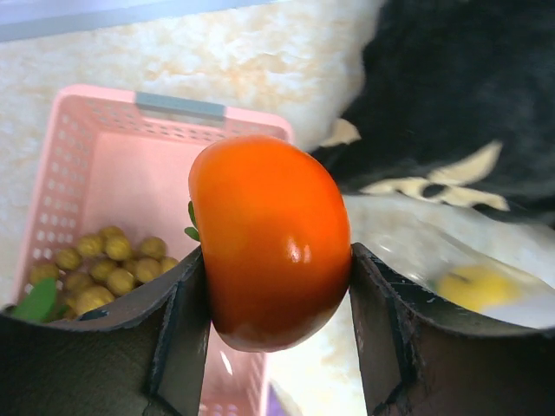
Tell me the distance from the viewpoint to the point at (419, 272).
approximately 408 mm
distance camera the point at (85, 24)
approximately 381 mm
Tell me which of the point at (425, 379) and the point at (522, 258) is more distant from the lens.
the point at (522, 258)
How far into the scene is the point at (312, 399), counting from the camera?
approximately 369 mm
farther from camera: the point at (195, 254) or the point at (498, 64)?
the point at (498, 64)
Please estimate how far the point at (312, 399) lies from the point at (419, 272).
approximately 191 mm
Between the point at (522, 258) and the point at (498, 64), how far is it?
approximately 280 mm
